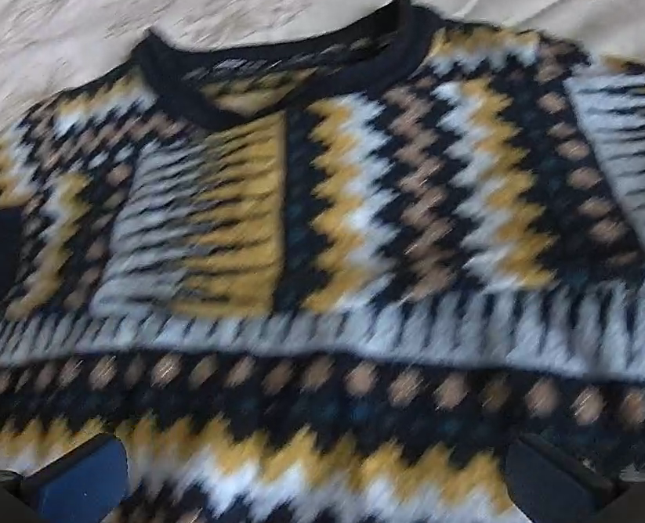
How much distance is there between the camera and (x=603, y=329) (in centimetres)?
19.5

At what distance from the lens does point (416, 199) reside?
252mm

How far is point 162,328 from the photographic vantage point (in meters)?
0.248

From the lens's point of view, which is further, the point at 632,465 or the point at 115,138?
the point at 115,138

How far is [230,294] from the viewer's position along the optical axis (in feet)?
0.808

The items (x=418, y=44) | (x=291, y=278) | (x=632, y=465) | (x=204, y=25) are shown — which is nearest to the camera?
(x=632, y=465)

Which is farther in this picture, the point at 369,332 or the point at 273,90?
the point at 273,90

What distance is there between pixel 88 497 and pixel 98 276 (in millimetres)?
183

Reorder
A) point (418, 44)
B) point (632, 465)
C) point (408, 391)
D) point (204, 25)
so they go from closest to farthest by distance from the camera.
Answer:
point (632, 465), point (408, 391), point (418, 44), point (204, 25)

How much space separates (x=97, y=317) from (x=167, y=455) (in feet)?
0.277

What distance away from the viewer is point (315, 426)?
0.675 feet

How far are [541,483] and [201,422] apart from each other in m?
0.141

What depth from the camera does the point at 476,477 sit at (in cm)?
18.3

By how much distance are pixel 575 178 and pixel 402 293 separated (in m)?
0.092

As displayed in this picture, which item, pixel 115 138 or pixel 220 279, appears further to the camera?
pixel 115 138

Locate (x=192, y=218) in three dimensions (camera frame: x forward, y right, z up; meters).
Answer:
(0.270, -0.061, 0.020)

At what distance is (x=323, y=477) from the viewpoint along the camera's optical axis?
198 mm

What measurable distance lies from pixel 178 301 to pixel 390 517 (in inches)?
5.08

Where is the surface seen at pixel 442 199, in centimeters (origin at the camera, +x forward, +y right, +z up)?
(24.9, 5.2, 2.7)

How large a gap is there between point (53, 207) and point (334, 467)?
227 mm

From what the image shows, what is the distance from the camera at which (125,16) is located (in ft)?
1.377

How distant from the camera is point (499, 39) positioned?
0.981 feet

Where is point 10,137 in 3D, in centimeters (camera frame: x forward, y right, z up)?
(36.0, -21.5, 8.9)
